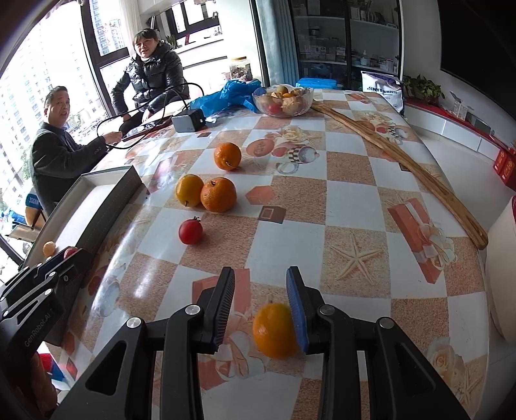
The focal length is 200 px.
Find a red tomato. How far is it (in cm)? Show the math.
Position in the image: (190, 229)
Endpoints: (186, 220), (194, 243)
Size in pixels = sqrt((194 - 186)^2 + (243 - 220)^2) = 24 px
Real size: about 2.3 cm
Distance from the camera = focal length * real size / size in pixels = 200 * 2.3 / 24 = 19.2 cm
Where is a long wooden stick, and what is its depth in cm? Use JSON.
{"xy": [409, 162], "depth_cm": 20.5}
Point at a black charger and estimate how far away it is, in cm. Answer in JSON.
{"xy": [189, 120], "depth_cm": 34.7}
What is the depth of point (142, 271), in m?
0.172
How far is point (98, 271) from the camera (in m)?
0.177
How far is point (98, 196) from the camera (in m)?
0.283
